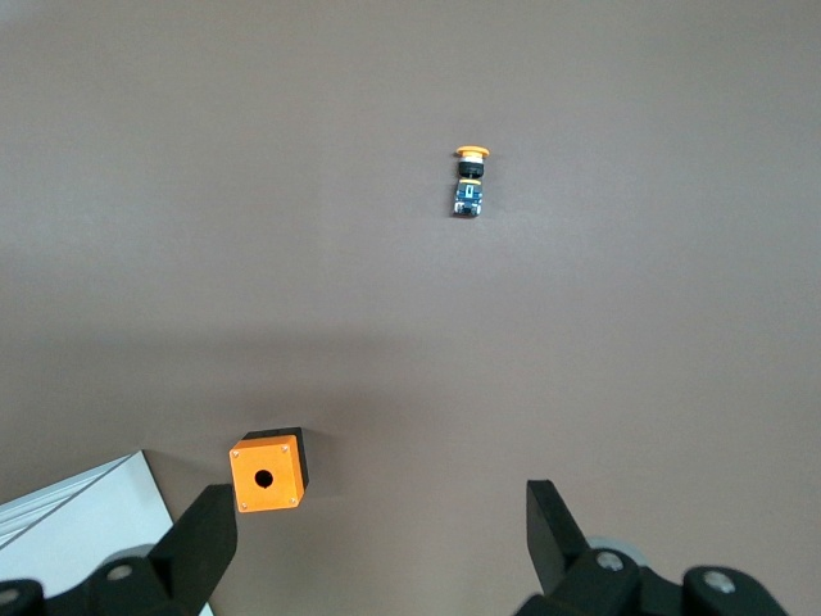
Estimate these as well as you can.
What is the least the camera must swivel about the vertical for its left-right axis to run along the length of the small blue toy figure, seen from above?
83 degrees
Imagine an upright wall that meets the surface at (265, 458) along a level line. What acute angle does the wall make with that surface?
88 degrees
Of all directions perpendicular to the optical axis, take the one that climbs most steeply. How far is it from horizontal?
5 degrees
